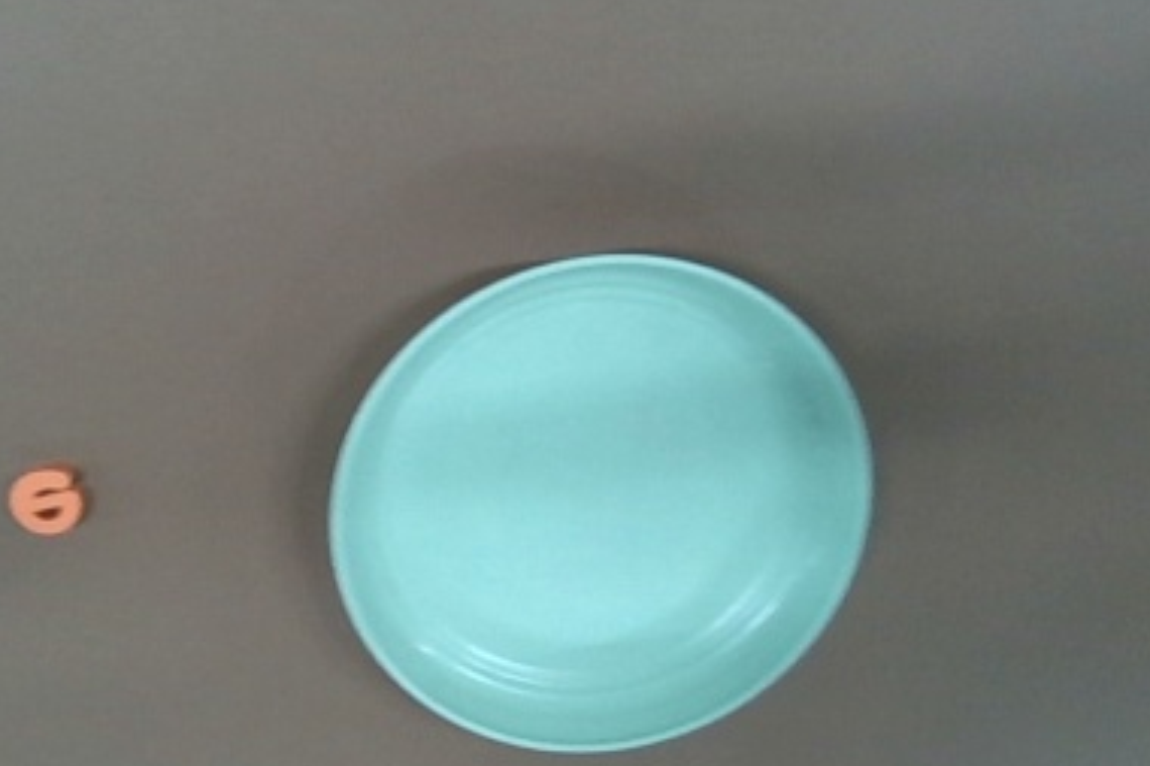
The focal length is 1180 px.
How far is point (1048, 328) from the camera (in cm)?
43.9
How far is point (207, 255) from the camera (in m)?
0.413
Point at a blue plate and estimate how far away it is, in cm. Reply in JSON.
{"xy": [600, 491], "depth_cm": 44.7}
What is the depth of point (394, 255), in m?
0.416
